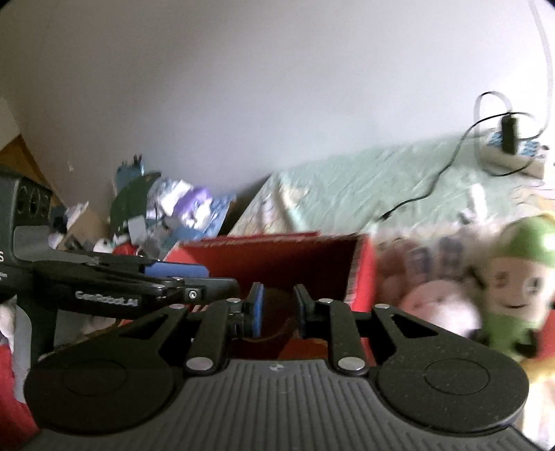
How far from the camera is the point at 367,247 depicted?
0.812ft

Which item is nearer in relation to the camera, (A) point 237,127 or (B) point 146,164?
(A) point 237,127

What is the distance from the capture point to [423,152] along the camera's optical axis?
21.36 inches

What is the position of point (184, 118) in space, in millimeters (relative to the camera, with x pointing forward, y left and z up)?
(780, 314, 357)

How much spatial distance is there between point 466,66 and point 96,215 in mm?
1620

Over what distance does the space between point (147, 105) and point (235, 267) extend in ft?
2.53

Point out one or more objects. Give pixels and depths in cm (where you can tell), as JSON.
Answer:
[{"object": "green-capped plush doll", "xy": [520, 281]}, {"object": "pink plush", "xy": [441, 308], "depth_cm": 18.2}]

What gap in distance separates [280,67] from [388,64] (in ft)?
0.86

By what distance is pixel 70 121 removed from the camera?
1024mm

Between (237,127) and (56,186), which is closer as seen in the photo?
(237,127)

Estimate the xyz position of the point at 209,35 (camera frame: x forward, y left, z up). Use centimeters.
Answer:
(55.0, 18.8, 51.6)

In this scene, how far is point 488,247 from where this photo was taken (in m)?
0.21

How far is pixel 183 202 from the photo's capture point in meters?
0.80

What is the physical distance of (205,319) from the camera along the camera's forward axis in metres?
0.08

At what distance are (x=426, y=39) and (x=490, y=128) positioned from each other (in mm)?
260

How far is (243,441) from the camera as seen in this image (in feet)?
0.11

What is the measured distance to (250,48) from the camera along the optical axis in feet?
1.80

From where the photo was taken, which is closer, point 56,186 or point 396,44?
point 396,44
